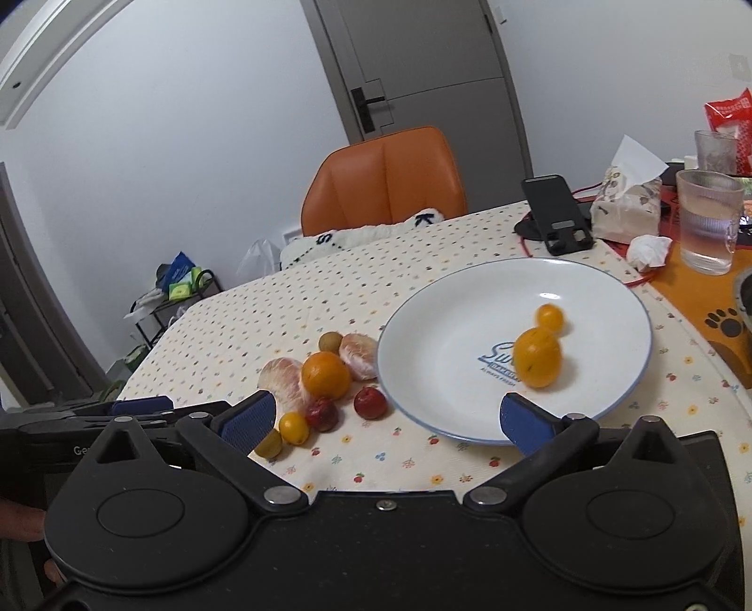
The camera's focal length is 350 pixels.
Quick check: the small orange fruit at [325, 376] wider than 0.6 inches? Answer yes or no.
Yes.
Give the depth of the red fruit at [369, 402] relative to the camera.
Estimated at 10.0 inches.
